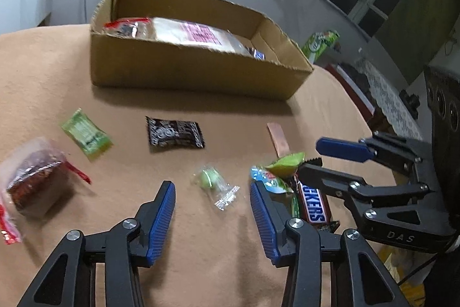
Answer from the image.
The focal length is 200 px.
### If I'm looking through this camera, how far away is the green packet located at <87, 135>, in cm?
13.5cm

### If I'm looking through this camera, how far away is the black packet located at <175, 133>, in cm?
16.1cm

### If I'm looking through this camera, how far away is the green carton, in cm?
75.8cm

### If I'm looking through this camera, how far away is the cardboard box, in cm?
17.6cm

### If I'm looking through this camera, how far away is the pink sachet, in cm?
21.2cm

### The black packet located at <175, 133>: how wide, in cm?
2.3cm

